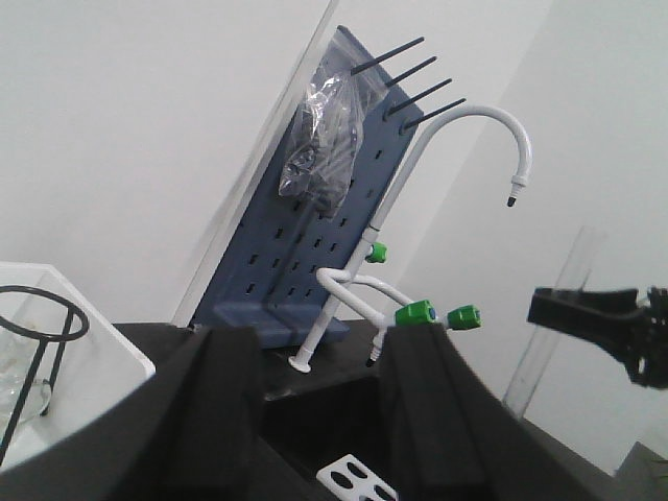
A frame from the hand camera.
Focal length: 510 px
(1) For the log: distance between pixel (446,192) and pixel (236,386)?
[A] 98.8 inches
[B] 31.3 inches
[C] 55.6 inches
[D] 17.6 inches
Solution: [C]
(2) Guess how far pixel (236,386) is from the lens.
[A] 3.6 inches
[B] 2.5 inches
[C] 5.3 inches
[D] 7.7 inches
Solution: [A]
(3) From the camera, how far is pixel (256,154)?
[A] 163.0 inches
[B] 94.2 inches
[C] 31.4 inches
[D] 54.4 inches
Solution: [C]
